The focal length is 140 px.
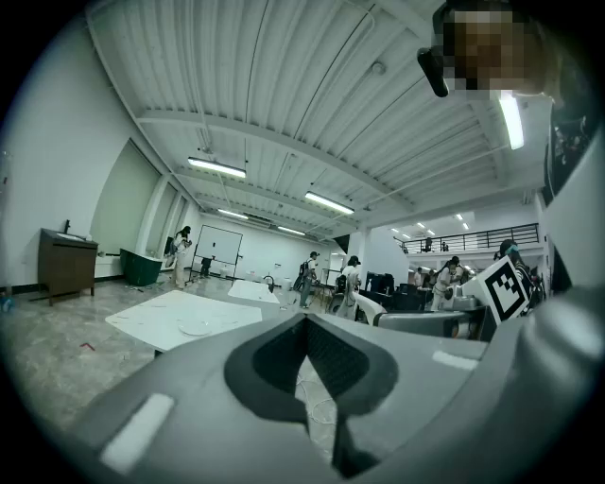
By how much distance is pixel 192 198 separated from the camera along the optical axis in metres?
4.23

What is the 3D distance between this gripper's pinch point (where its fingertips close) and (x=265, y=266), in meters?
4.81

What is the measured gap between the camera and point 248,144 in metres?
2.02

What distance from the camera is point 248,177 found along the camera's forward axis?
3.05 metres

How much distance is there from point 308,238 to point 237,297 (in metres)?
3.61

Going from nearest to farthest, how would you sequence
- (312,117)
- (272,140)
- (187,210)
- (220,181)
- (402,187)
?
(312,117), (272,140), (402,187), (220,181), (187,210)

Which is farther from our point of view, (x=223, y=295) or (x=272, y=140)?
(x=223, y=295)

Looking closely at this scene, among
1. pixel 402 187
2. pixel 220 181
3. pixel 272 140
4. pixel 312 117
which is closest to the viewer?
pixel 312 117

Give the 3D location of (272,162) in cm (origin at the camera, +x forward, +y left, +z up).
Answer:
(242.5, 57.9, 151.1)

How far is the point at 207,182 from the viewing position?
3.47m

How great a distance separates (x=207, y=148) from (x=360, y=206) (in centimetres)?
345.6

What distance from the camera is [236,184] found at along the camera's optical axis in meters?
3.27

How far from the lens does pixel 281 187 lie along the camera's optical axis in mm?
3301

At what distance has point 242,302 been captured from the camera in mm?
1751

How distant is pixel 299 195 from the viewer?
354.5 cm

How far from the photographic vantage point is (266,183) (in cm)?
323.4

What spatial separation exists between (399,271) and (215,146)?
6568 mm

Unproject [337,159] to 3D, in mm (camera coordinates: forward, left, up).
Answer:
(2032, -527, 1322)

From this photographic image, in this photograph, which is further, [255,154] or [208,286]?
[208,286]

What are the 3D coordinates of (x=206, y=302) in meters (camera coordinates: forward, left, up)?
(0.846, 0.685, -0.427)

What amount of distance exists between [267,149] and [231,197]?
2755mm

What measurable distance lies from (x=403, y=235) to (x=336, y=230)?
2977mm

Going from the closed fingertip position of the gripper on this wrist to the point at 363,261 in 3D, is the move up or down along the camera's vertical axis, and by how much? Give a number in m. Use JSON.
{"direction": "down", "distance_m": 0.476}

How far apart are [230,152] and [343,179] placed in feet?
7.32

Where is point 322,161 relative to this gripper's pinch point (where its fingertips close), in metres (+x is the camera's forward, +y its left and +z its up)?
(1.824, -0.276, 1.266)

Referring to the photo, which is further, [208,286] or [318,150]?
[208,286]

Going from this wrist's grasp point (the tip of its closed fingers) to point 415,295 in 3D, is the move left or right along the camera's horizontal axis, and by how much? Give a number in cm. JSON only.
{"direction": "right", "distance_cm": 174.7}
